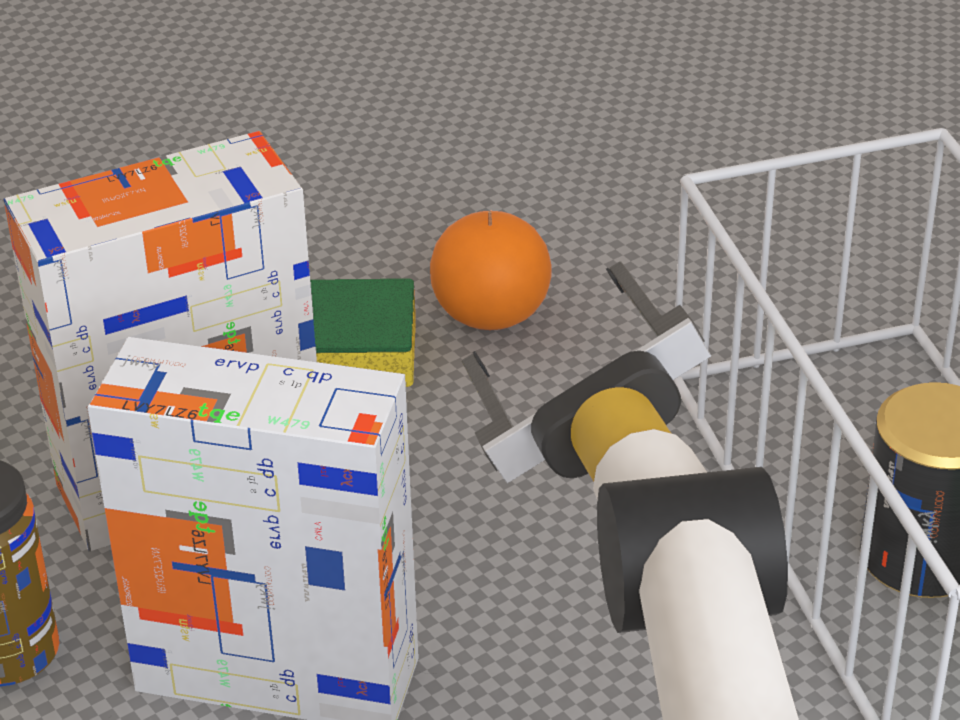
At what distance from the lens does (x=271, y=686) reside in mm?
1208

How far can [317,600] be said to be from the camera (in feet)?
3.791

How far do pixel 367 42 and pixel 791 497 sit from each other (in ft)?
2.236

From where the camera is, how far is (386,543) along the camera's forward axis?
1130 millimetres

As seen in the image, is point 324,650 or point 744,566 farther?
point 324,650

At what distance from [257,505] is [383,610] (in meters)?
0.090

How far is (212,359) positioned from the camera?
113.2 centimetres

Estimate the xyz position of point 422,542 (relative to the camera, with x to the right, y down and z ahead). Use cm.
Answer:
(-3.5, 11.1, 132.9)

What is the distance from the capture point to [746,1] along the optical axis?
183.0 cm

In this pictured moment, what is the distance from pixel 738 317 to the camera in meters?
1.294

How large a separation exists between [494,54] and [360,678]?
0.723 m

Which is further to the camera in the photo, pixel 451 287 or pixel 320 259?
pixel 320 259

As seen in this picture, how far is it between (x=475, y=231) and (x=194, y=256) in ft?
0.890

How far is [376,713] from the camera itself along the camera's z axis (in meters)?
1.202

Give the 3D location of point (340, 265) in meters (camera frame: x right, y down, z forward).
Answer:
(-0.099, -0.067, 1.550)

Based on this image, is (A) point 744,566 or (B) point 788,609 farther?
(B) point 788,609

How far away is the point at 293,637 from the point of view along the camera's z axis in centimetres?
117.8
